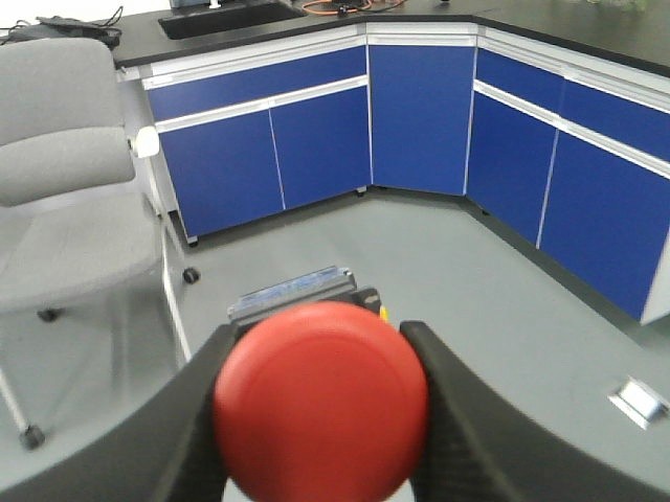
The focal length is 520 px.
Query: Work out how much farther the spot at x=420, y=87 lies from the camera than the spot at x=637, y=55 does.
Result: 65 centimeters
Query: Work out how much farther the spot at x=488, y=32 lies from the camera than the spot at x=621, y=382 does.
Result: 29 centimeters
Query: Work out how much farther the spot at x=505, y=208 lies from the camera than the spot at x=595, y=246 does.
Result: 33 centimeters
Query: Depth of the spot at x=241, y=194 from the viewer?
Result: 192 centimeters
